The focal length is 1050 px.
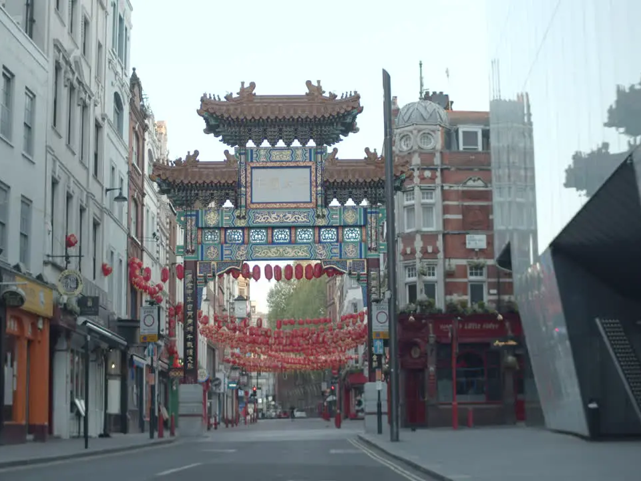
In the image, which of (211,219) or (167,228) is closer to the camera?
(211,219)

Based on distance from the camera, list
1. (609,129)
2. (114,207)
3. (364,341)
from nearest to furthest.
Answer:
(609,129) → (114,207) → (364,341)

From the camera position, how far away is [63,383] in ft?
118

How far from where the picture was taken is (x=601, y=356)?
28713 millimetres

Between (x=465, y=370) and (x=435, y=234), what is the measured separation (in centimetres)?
817

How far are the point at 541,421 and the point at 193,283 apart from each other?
15.1 metres

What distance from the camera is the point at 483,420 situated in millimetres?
48418

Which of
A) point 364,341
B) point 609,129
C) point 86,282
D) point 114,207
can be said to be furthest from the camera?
point 364,341

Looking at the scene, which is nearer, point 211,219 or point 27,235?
point 27,235

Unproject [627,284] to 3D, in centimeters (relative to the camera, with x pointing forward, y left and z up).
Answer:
(2851, -826, -120)

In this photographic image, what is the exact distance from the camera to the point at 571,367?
95.7 ft

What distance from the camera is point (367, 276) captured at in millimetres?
43363

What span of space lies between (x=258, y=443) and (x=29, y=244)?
958 centimetres

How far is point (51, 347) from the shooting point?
35.5 meters

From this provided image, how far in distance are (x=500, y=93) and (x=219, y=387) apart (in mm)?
46034

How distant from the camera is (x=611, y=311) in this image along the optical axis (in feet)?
94.3

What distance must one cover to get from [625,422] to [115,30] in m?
29.6

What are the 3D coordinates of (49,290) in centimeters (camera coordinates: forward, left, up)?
(3283, 851, -158)

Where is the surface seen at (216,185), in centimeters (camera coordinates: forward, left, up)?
(4414, 439, 232)

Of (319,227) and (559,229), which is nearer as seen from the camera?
(559,229)

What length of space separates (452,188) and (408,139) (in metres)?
3.48

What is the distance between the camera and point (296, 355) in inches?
2716

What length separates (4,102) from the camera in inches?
1188
